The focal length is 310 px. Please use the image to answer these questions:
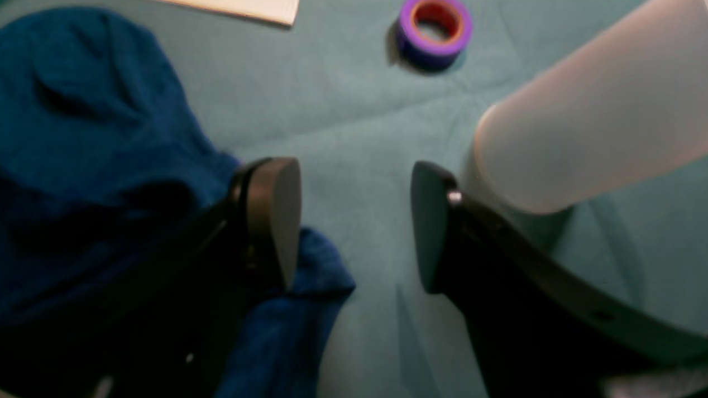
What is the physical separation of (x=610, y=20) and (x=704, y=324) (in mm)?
225

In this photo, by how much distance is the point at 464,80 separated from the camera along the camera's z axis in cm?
20.6

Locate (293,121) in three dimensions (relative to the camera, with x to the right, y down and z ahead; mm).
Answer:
(-36, -46, 183)

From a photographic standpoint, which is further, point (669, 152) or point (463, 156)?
point (463, 156)

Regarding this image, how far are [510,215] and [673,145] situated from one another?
3.21 inches

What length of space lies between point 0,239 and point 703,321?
40.9 cm

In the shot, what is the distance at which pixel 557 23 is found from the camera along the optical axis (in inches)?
8.98

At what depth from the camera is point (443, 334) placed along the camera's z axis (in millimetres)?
171

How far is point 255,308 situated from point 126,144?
0.373 feet

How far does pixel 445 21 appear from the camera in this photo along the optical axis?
20.4 centimetres

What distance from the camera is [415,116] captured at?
195 mm

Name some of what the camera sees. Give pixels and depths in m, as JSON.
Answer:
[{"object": "purple tape roll", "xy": [434, 28], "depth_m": 0.207}]

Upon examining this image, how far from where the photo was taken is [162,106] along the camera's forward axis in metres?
0.175

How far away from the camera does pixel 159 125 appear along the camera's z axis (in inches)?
6.72

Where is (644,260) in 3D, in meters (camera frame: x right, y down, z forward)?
(0.187, 0.040, 0.195)

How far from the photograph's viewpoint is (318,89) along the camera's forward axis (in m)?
0.190

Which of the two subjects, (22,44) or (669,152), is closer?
(669,152)
